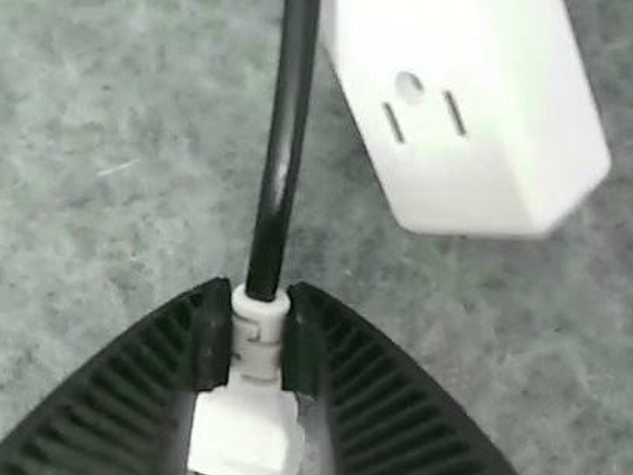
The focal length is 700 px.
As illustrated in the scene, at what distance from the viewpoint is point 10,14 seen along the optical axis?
115 millimetres

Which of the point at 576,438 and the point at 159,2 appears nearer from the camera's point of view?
the point at 159,2

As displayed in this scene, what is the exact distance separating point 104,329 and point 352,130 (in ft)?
0.202

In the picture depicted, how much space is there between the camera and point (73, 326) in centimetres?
13.7

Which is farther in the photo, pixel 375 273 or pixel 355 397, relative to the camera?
pixel 375 273

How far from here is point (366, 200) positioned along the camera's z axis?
0.129 m

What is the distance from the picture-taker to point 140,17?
0.116 meters

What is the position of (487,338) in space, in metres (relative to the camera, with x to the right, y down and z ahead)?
(0.033, 0.019, 0.141)

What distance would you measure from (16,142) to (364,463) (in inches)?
3.22

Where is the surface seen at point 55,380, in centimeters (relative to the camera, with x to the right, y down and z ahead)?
(-5.2, 2.8, 14.1)

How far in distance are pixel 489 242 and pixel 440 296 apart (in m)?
0.014

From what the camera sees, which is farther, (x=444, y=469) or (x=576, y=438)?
(x=576, y=438)

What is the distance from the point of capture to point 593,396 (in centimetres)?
14.6

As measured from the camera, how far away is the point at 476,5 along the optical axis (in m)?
0.093

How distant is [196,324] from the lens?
0.382ft

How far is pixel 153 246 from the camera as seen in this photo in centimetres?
13.2

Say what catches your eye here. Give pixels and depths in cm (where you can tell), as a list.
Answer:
- white socket block (464, 52): 9.5 cm
- black cord (296, 52)
- white two-prong plug (248, 433): 13.3 cm

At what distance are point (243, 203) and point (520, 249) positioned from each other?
5.2 cm
